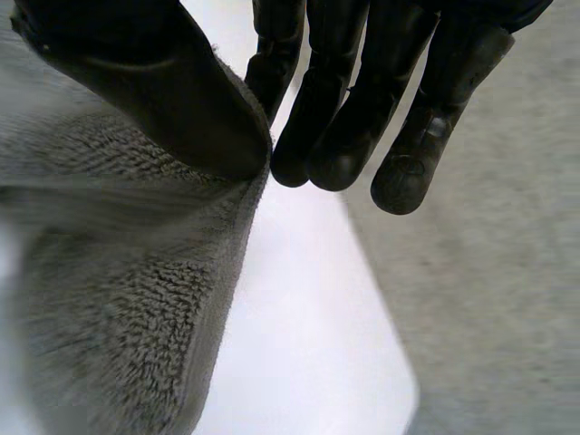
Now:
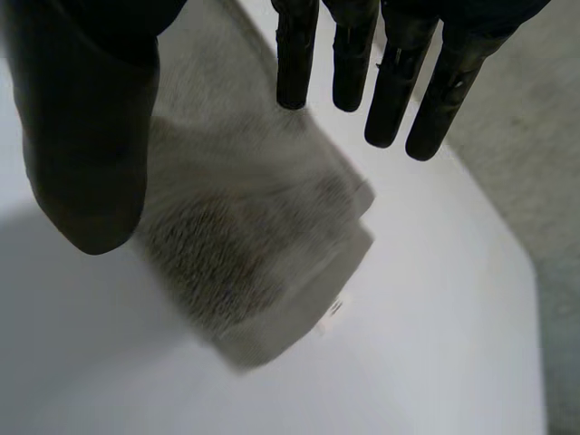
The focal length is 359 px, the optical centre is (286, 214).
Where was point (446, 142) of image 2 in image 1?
[367, 262]
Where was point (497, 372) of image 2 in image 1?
out of view
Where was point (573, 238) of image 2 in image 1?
[457, 382]
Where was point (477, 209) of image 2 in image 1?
[368, 338]
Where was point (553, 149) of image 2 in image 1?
[452, 297]
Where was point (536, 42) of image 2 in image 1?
[452, 202]
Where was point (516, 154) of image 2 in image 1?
[422, 292]
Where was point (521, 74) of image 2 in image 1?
[436, 225]
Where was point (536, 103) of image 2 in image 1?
[445, 254]
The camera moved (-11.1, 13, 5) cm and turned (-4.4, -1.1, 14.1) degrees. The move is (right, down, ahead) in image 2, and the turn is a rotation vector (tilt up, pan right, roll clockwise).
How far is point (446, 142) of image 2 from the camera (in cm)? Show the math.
In image 1: (367, 262)
Lens distortion: small
Without the rotation = (367, 262) rotated by (4.4, 1.1, -14.1) degrees = (380, 213)
Disparity in y = 213 - 142 = 71 px
Pixels from centre = 213 - 214 = -1 px
Depth = (focal length * move down - pixels from centre * move ahead) / disparity = (359 * 13 - (-1) * 5) / 71 = (4667 - (-5)) / 71 = 4672 / 71 = 65.8 cm
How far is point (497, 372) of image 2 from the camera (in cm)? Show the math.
In image 1: out of view, so can't triangulate
Estimated depth ~ 34.9 cm
